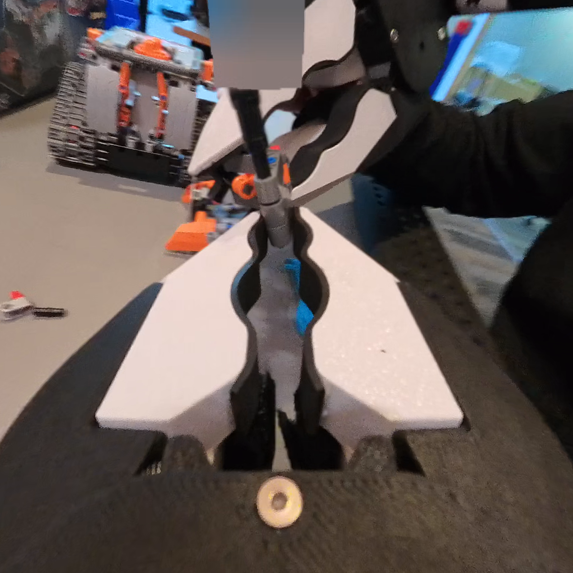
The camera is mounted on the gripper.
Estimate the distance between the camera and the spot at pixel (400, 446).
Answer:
0.064 metres.
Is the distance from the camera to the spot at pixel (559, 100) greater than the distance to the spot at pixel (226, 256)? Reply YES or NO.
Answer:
YES.
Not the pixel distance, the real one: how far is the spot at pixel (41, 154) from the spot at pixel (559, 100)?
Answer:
0.520 metres.
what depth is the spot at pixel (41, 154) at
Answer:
0.336 metres.
